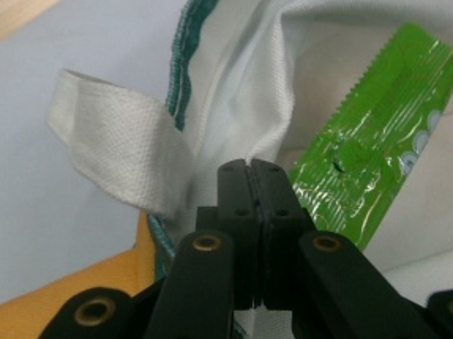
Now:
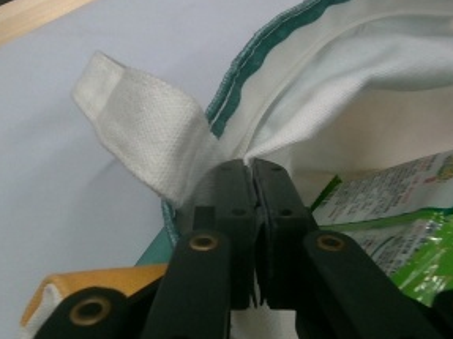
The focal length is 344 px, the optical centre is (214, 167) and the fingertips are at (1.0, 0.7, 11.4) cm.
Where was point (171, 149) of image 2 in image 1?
[145, 159]
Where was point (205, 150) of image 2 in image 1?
[174, 149]
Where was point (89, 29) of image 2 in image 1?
[59, 31]
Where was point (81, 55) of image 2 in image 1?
[54, 60]
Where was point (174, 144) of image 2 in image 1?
[147, 153]
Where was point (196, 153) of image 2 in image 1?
[168, 155]
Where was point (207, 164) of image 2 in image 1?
[179, 163]
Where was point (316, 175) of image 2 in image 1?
[289, 153]
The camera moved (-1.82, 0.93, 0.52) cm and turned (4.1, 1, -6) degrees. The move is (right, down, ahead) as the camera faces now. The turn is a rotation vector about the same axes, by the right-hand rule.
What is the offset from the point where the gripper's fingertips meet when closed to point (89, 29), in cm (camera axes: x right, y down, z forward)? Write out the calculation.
Match in image 1: (59, 31)
Lens distortion: small
Corrected for the turn = (59, 31) rotated by (-4.1, -1, 6) degrees = (70, 42)
Parallax in x = 70 - 89 = -19 px
Pixels from centre = 70 - 214 = -144 px
Depth = (focal length * move right - pixels from centre * move ahead) / parallax = (344 * (-1.82) - (-144) * 0.52) / (-19) = (-626.08 - (-74.88)) / (-19) = -551.2 / (-19) = 29.0 cm
Right of the camera ≈ -10.7 cm
Down from the camera ≈ -11.8 cm
Offset = (right, down, depth) - fingertips = (-10.7, -11.8, 29.0) - (1.0, 0.7, 11.4) = (-11.7, -12.5, 17.6) cm
If I closed now, would that point be between the fingertips? no
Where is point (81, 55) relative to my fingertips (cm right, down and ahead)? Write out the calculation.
Match in image 1: (54, 60)
Lens distortion: small
Corrected for the turn = (54, 60) rotated by (-4.1, -1, 6) degrees = (61, 70)
Parallax in x = 61 - 81 = -20 px
Pixels from centre = 61 - 214 = -153 px
Depth = (focal length * move right - pixels from centre * move ahead) / parallax = (344 * (-1.82) - (-153) * 0.52) / (-20) = (-626.08 - (-79.56)) / (-20) = -546.52 / (-20) = 27.3 cm
Right of the camera = (x - centre x) * depth / focal length = (81 - 214) * 27.3 / 344 = -10.6 cm
Down from the camera = (y - centre y) * depth / focal length = (55 - 167) * 27.3 / 344 = -8.9 cm
Offset = (right, down, depth) - fingertips = (-10.6, -8.9, 27.3) - (1.0, 0.7, 11.4) = (-11.6, -9.6, 15.9) cm
If I closed now, would that point be between the fingertips? no
